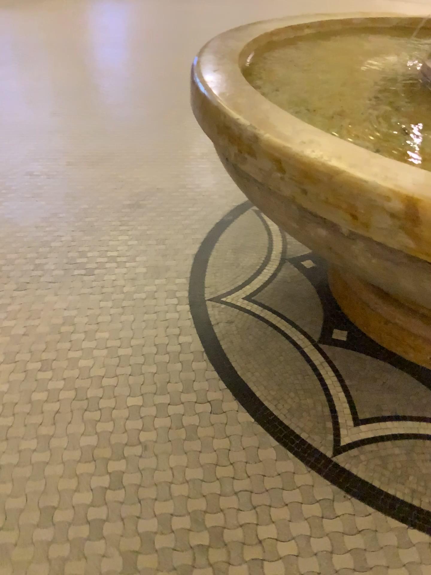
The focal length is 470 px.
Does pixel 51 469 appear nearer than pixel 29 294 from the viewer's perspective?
Yes

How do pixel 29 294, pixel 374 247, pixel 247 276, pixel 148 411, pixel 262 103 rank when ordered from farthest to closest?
pixel 247 276 → pixel 29 294 → pixel 148 411 → pixel 262 103 → pixel 374 247

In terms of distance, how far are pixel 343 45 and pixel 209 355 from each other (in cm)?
138

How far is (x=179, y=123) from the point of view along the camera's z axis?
3131 mm

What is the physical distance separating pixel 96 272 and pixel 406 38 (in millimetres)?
1630

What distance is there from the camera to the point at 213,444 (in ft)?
4.22

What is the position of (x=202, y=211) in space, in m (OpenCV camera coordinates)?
(-0.06, -0.33, 2.25)

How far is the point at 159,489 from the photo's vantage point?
46.5 inches

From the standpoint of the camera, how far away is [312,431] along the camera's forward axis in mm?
1324

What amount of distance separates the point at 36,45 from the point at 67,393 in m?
4.16

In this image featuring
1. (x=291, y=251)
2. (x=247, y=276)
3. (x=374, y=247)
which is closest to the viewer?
(x=374, y=247)

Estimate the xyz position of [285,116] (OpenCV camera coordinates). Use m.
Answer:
(0.15, -0.35, 1.02)

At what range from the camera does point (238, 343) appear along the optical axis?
1582 mm

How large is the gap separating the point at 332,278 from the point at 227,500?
3.11 feet

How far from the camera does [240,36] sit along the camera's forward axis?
1.59 m

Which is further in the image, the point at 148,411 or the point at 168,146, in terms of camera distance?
the point at 168,146

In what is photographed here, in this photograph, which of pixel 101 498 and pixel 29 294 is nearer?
pixel 101 498

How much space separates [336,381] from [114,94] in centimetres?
291

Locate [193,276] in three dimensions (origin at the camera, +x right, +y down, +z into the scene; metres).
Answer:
(-0.08, -0.02, 1.85)

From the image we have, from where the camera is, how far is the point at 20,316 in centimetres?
165

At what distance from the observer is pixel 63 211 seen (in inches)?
87.0

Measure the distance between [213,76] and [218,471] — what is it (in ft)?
3.35

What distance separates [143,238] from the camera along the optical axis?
206 centimetres
